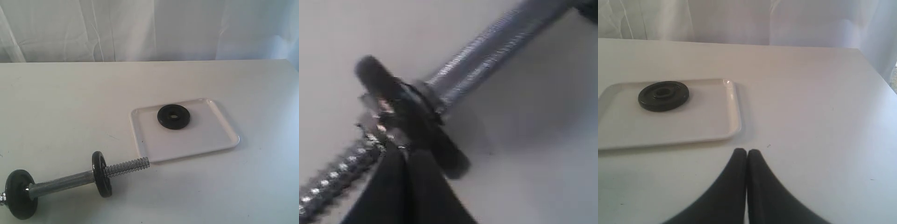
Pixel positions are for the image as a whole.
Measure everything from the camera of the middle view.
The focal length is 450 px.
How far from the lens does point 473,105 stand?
12.08 inches

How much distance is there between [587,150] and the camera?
0.297 m

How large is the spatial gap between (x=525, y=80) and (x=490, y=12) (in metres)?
0.055

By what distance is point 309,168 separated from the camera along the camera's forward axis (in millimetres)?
292

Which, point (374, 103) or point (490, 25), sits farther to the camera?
point (490, 25)

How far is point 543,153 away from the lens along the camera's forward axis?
296mm

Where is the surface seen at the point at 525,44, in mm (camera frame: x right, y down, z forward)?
(46, -41, 276)

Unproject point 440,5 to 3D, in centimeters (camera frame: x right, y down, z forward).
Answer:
(-0.6, -7.9, 33.0)

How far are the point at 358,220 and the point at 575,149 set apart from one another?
233mm

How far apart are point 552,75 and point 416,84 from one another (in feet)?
0.355

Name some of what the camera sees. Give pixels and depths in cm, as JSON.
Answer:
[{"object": "bar", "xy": [494, 46], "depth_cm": 26.8}, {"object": "disc", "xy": [415, 125], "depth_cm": 22.5}]

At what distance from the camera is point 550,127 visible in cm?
30.2

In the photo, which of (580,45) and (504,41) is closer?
(504,41)

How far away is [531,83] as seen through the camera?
312 mm

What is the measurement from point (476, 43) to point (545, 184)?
0.095m

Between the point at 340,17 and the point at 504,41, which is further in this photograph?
the point at 340,17

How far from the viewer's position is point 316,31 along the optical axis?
12.81 inches

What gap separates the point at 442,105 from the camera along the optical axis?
25.0 cm
